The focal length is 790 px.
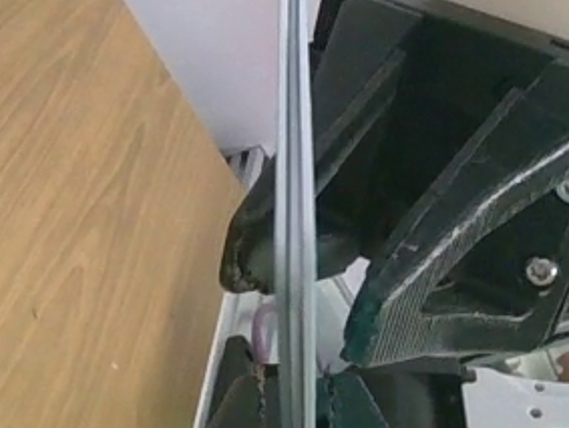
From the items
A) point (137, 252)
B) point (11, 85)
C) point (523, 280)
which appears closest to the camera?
point (523, 280)

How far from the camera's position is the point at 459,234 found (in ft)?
0.44

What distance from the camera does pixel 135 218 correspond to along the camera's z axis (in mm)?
487

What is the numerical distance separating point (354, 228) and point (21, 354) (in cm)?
22.8

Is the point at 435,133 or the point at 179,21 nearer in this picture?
the point at 435,133

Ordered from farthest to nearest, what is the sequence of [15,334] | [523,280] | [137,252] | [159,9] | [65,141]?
1. [159,9]
2. [137,252]
3. [65,141]
4. [15,334]
5. [523,280]

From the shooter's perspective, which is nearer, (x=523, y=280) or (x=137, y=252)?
(x=523, y=280)

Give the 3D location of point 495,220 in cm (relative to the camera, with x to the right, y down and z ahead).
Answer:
(3.8, 0.1, 14.3)

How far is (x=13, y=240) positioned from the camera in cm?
37.9

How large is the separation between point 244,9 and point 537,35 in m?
0.45

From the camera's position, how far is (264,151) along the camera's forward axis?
69.8 cm

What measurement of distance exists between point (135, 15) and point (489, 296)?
1.644 feet

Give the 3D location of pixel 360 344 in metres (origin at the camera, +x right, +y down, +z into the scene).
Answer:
(0.012, 0.020, 0.126)

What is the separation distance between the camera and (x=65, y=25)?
0.47 meters

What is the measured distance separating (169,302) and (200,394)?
0.06 metres

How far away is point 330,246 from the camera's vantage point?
0.18 metres

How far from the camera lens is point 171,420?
462 mm

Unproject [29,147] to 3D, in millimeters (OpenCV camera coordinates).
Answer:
(-132, -35, 409)

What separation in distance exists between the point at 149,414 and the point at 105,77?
0.685ft

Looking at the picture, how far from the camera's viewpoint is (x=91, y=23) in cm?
50.3

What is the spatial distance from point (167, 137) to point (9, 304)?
0.713 feet

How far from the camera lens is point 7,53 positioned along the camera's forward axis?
0.41 meters

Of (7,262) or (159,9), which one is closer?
(7,262)
